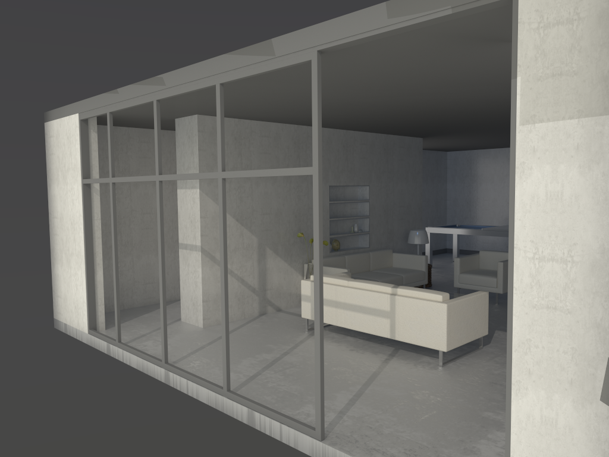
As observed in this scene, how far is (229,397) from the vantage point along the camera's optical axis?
412 cm

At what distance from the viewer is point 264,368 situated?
15.8 feet

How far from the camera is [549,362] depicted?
2.33 meters

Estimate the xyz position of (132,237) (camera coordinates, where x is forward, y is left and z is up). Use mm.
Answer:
(7329, 2393, -120)

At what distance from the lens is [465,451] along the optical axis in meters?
3.26

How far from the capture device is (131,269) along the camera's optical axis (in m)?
7.34

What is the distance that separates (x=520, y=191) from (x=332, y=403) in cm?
235

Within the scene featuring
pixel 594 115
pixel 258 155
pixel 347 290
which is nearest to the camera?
pixel 594 115

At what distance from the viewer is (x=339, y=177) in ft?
25.7

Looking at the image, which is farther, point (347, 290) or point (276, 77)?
point (347, 290)

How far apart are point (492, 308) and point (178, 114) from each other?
4.74 meters

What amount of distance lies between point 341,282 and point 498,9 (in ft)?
11.6

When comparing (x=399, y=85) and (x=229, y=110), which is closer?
(x=399, y=85)

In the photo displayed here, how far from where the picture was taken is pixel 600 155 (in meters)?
2.13

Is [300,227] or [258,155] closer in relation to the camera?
[258,155]

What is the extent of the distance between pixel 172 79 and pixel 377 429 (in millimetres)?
3178

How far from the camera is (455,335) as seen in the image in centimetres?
483

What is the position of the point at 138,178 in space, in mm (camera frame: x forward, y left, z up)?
(4967, 1560, 468)

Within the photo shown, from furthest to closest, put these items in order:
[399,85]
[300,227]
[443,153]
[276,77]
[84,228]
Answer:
[443,153], [300,227], [84,228], [399,85], [276,77]

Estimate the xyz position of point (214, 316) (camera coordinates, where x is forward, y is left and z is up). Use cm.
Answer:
(637, 109, -106)

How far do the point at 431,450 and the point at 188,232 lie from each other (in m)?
4.00

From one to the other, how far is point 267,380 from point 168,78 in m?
2.71

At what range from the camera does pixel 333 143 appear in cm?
770
